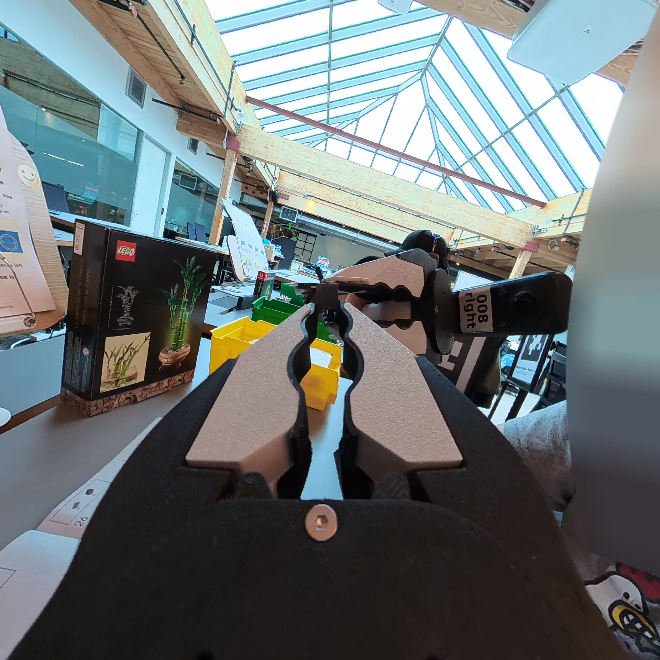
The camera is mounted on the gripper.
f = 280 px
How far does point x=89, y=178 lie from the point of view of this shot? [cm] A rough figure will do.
The distance from the camera to point x=89, y=178 is 451 cm.
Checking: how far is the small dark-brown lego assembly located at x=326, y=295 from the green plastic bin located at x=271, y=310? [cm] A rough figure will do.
Measured in 3D, the distance from the small dark-brown lego assembly located at x=326, y=295 to the green plastic bin located at x=271, y=310 is 76 cm.
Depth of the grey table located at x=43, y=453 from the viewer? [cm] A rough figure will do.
The depth of the grey table located at x=43, y=453 is 32 cm.
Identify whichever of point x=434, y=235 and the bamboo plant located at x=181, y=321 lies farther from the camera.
Seen from the camera, of point x=434, y=235 and the bamboo plant located at x=181, y=321 the further one is the bamboo plant located at x=181, y=321.
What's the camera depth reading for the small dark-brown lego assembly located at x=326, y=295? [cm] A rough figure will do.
The distance from the camera to the small dark-brown lego assembly located at x=326, y=295 comes out to 13 cm.
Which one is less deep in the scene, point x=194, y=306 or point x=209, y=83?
Comparing point x=194, y=306 and point x=209, y=83, the smaller distance from the camera belongs to point x=194, y=306.
